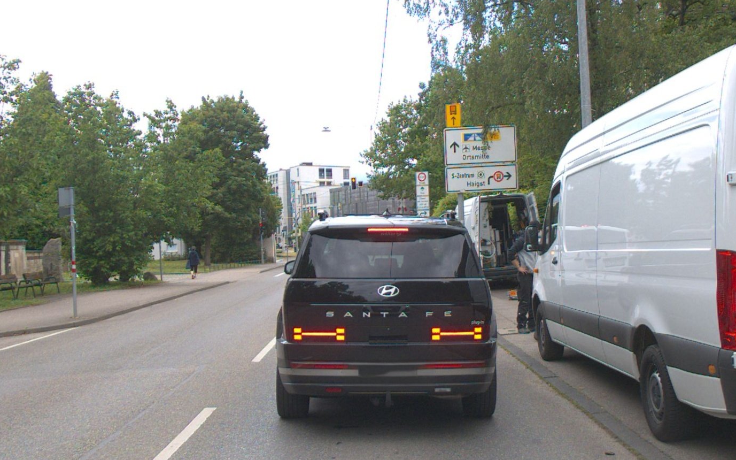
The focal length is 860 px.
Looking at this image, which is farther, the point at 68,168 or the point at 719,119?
the point at 68,168

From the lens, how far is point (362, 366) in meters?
6.40

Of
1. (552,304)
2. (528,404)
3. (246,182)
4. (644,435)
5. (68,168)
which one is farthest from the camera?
(246,182)

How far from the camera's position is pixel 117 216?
111 feet

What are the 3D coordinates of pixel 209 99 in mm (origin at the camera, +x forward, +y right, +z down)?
(61129, -11128, -8751)

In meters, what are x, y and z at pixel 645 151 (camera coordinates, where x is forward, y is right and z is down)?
(6.79, 2.21, -0.59)

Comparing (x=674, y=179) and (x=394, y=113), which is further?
(x=394, y=113)

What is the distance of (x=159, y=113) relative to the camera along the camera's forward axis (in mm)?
36337

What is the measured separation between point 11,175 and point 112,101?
953 cm

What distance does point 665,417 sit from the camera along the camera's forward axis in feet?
21.3

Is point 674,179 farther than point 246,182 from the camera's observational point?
No

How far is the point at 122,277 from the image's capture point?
3738 cm

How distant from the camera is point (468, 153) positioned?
24060 mm

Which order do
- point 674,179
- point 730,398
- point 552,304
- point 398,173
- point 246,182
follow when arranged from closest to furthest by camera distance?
point 730,398 < point 674,179 < point 552,304 < point 246,182 < point 398,173

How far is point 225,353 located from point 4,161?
1393 centimetres

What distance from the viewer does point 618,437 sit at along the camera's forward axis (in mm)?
6672

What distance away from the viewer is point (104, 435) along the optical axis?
696cm

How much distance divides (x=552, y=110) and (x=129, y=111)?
1903 centimetres

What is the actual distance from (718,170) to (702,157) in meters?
0.29

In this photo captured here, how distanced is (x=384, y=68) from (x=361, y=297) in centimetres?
1875

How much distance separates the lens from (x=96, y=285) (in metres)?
34.0

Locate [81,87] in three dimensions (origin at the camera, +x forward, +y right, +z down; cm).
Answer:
(3278, -1075, -510)

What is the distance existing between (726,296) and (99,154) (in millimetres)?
29845
